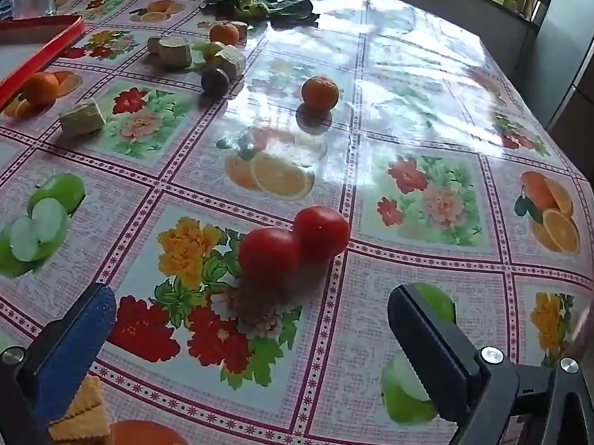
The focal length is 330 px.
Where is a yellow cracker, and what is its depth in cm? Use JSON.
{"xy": [86, 426], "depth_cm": 10.9}
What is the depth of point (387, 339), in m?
0.159
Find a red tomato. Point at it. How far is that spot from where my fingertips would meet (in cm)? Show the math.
Where the fingertips would meet: pixel (253, 281), depth ≈ 12.9 cm
Red tomato: pixel (322, 229), depth ≈ 17.9 cm
Ahead = object depth − fingertip depth = 17.9 − 12.9 = 5.0 cm
Right of the fingertips ≈ 3.9 cm
Down from the fingertips ≈ -1.5 cm
Straight-line distance = √(ahead² + right² + down²) = √(5.0² + 3.9² + (-1.5)²) = 6.5 cm
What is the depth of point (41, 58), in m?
0.296
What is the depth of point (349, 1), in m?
0.484
